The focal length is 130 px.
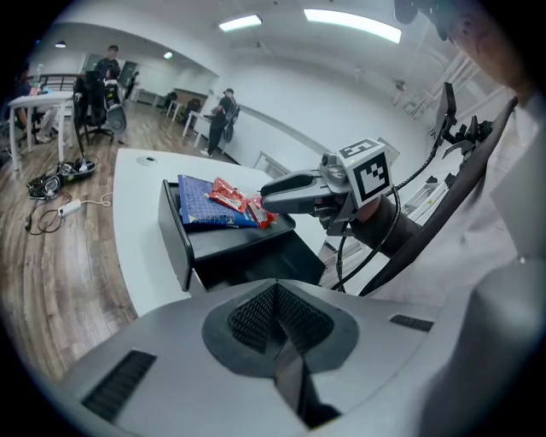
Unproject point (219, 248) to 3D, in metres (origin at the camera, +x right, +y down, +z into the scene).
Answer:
(-0.064, 0.038, 0.141)

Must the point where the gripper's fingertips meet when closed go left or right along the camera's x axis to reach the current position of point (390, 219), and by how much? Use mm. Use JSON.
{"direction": "right", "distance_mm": 204}

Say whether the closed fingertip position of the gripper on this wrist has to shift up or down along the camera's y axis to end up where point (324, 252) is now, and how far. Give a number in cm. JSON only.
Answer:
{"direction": "down", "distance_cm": 59.1}

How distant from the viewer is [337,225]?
0.697 ft

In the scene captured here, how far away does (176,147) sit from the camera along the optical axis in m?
2.02

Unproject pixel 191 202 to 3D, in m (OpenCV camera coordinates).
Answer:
(-0.103, -0.017, 0.144)

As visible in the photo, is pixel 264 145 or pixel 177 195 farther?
pixel 264 145

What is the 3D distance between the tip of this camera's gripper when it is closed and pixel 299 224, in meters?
0.42

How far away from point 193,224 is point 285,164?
9.003 feet

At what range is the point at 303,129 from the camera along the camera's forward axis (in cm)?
224.5

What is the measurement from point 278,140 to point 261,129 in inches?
21.69

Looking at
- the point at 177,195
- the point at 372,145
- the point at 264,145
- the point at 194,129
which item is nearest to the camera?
the point at 372,145

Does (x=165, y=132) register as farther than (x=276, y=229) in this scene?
Yes

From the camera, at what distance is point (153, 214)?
0.19m

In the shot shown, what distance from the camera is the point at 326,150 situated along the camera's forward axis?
7.203 feet

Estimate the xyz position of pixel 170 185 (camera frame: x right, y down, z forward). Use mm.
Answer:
(-157, -46, 161)

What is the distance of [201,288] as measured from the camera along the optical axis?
10.7 cm

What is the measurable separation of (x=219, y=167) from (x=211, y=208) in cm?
43.3

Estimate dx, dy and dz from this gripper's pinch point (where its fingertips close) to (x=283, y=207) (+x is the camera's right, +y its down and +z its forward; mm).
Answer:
(5, -66, 73)

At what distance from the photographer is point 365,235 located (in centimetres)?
21.5

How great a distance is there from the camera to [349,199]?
0.517 feet

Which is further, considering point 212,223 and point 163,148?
point 163,148

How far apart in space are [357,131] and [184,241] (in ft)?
9.13

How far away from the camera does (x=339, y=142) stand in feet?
6.66

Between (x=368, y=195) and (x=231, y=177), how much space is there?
1.608ft

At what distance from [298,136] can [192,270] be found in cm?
286.4

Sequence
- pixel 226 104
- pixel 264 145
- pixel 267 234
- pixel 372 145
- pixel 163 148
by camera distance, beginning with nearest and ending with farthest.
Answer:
pixel 372 145
pixel 267 234
pixel 163 148
pixel 226 104
pixel 264 145
